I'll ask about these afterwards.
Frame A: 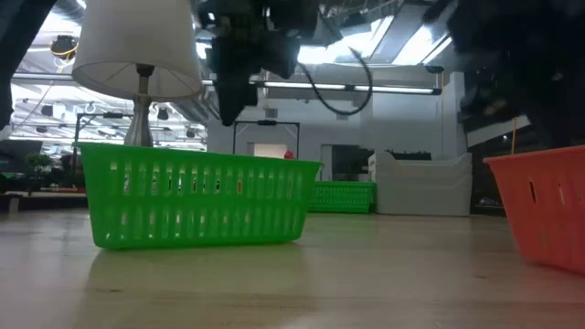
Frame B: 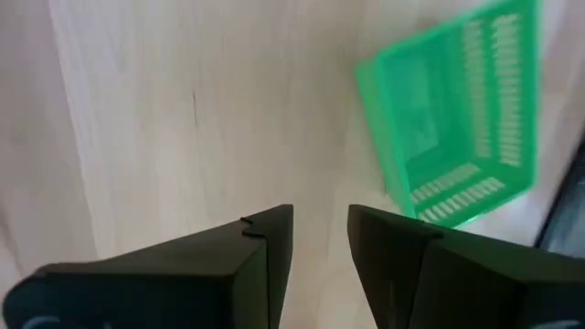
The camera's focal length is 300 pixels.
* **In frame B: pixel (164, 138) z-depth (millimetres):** 176
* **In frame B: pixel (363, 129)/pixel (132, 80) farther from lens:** pixel (363, 129)
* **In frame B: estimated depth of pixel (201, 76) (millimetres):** 171
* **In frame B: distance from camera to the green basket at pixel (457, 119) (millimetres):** 230
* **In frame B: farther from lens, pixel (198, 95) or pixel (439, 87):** pixel (439, 87)
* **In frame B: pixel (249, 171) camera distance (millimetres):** 198
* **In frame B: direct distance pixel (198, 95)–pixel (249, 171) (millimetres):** 58
